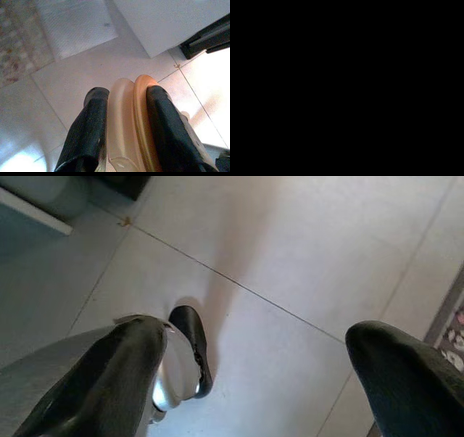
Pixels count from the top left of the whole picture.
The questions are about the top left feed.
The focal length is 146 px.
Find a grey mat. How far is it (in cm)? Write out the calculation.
Location: (75, 25)
Endpoints: (45, 31), (107, 9)
Size in the image = √((107 − 45)² + (31 − 9)²) = 66 px
Actual size ≈ 29.3 cm
Depth = focal length × actual size / size in the image = 146 × 29.3 / 66 = 64.8 cm
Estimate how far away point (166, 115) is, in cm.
6.2
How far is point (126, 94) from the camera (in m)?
0.085
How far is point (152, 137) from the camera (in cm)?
6.7
